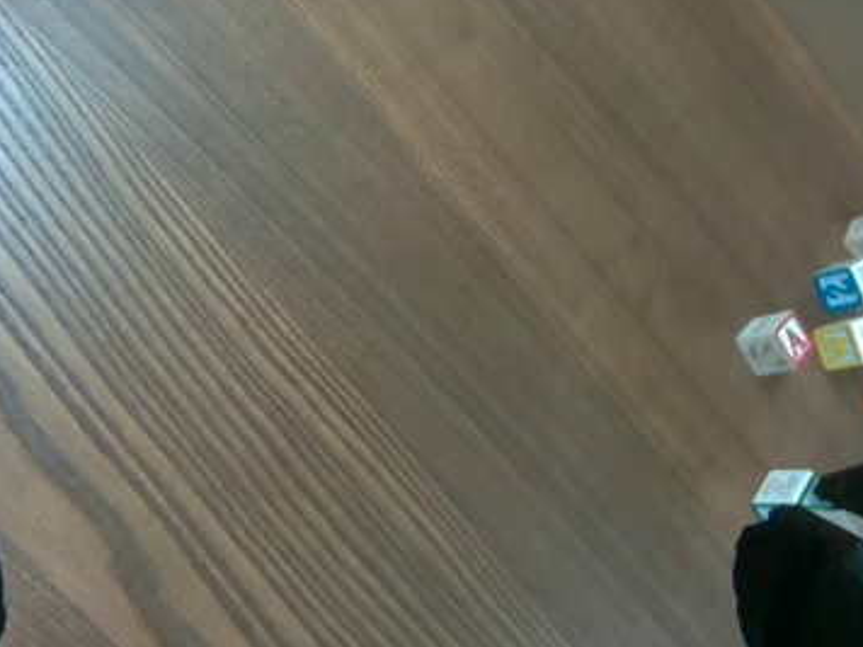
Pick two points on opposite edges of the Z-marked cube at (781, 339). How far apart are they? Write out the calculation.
Physical size ~ 3.9 cm
Edge pixels: (747, 357), (803, 329)
Size in the image = sqrt((803 - 747)**2 + (357 - 329)**2) = 63 px
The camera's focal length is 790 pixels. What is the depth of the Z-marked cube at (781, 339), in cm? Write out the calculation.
Depth = focal length * physical size / size in the image = 790 * 3.9 / 63 = 48.9 cm
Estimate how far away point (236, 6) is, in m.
0.410
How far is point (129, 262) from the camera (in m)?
0.352
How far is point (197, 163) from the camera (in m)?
0.378
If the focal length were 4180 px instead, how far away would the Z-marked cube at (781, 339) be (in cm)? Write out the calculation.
Depth = focal length * physical size / size in the image = 4180 * 3.9 / 63 = 258.8 cm
